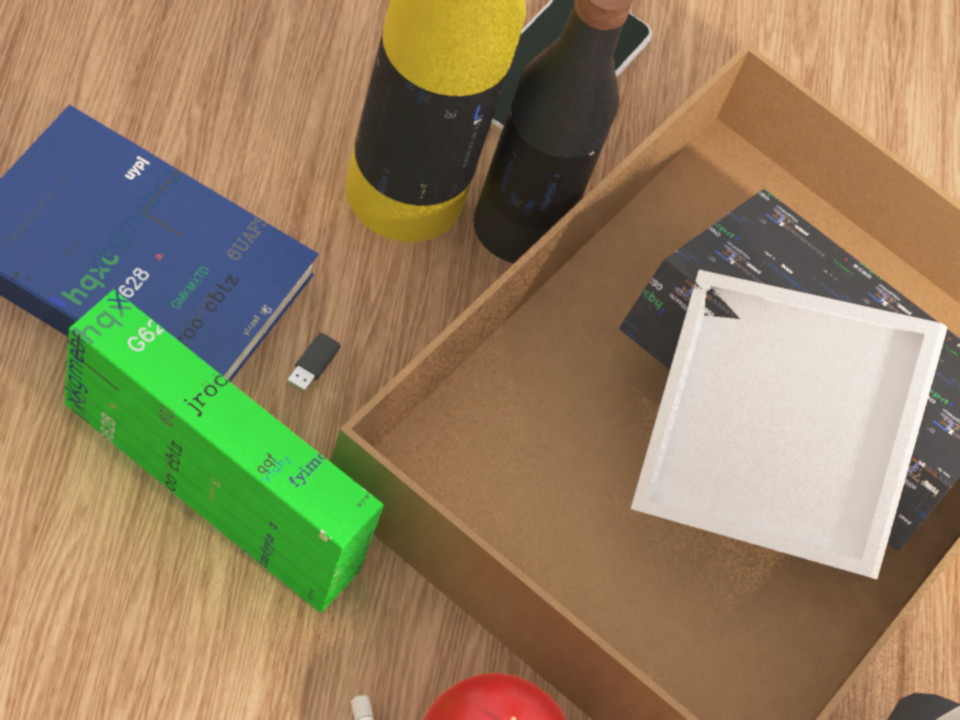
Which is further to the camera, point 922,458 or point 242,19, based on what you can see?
point 242,19

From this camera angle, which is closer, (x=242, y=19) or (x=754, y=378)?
(x=754, y=378)

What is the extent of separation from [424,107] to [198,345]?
0.623 feet

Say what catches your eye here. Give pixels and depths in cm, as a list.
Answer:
- bottle (552, 132): 123.5 cm
- tray (790, 422): 119.0 cm

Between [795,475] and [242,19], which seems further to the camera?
[242,19]

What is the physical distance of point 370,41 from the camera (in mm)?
1417

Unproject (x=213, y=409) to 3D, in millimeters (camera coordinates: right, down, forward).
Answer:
(-143, 27, 1157)

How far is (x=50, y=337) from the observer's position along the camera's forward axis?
4.127 feet

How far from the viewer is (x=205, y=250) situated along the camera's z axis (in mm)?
1281

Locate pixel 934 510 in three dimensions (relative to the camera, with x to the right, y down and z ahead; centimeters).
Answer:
(27.7, 9.2, 131.3)

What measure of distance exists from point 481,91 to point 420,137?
0.052m

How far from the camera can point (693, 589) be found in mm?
1253

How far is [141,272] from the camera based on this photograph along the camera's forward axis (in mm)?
1265

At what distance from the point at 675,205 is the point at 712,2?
0.598 ft

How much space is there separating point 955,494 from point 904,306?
4.71 inches

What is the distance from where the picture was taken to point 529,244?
1330 mm

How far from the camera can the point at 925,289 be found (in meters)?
1.399

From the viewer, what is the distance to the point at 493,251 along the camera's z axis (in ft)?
4.419
